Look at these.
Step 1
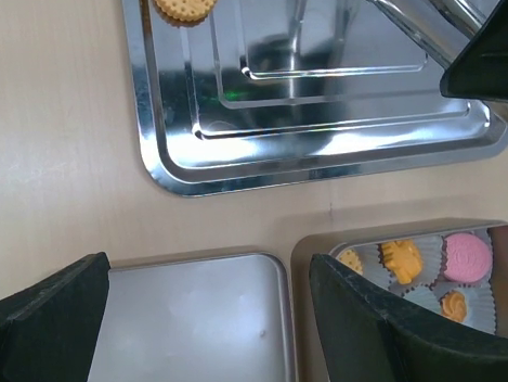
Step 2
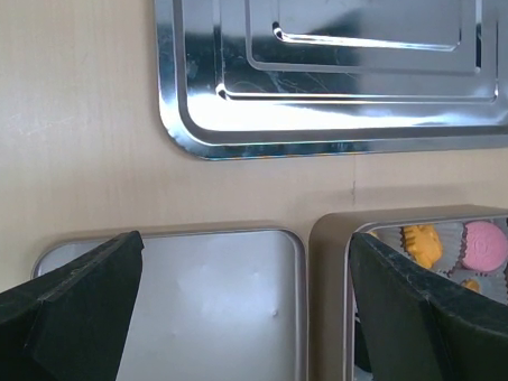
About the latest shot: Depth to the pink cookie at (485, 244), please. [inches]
14.4
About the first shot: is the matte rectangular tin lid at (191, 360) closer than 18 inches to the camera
yes
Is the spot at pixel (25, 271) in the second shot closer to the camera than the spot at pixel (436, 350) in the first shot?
no
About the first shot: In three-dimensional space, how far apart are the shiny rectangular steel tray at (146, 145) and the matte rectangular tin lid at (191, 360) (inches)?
6.5
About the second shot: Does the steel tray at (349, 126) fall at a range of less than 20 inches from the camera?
yes
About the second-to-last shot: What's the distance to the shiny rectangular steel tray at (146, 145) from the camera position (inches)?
11.7
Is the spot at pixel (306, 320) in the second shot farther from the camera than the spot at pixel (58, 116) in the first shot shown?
yes
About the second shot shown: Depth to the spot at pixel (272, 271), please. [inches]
12.8
